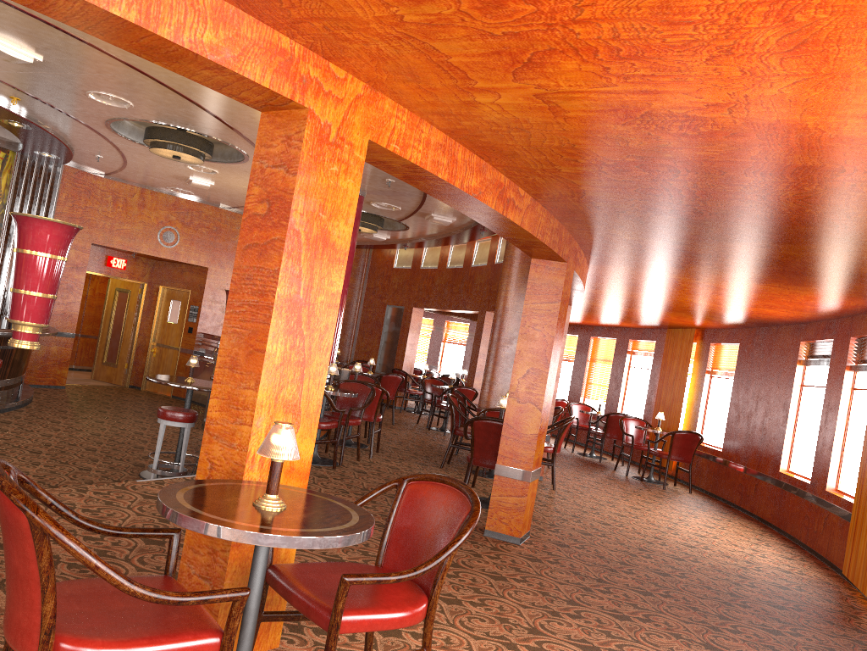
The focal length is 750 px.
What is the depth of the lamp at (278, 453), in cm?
225.1
